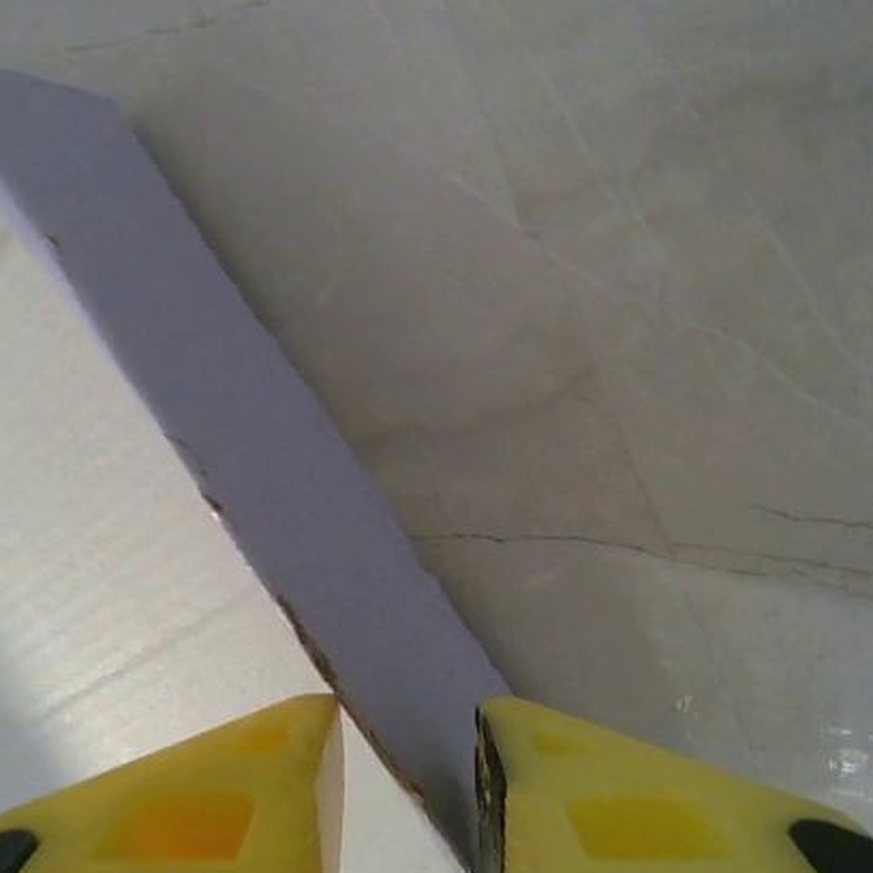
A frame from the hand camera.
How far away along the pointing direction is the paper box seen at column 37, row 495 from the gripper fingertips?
59 millimeters along the approach axis.
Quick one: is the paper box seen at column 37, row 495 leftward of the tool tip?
Yes.
